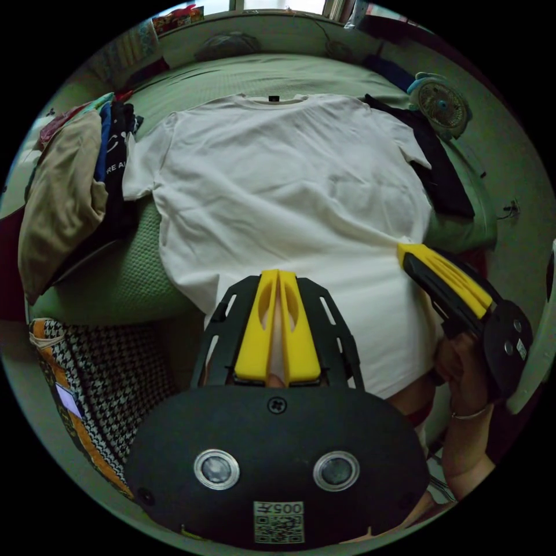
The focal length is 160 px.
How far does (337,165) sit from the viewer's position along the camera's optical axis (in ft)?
0.886

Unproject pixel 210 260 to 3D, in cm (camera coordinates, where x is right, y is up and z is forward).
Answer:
(-11.7, 3.7, 25.4)

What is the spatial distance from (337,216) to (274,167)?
151mm

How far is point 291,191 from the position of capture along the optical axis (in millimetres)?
260

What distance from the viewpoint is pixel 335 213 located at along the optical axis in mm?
253

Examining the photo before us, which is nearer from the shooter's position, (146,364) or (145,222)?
(145,222)

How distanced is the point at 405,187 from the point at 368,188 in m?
0.125

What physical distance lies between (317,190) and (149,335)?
921 millimetres

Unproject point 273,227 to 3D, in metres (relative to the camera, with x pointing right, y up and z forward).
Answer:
(-0.012, 0.090, 0.254)

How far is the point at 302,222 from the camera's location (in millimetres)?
254

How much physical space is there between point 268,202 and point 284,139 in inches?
6.89

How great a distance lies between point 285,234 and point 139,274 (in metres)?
0.285

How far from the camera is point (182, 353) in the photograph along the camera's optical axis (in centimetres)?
76.4

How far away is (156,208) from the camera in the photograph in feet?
0.792

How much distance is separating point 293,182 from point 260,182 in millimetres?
61

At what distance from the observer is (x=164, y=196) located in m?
0.242

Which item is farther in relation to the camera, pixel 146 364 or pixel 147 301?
pixel 146 364

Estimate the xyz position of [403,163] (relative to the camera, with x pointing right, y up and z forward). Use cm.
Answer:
(32.0, 31.2, 28.1)

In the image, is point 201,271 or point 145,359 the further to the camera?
point 145,359

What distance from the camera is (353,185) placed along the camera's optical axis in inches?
10.35

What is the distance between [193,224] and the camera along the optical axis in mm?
249
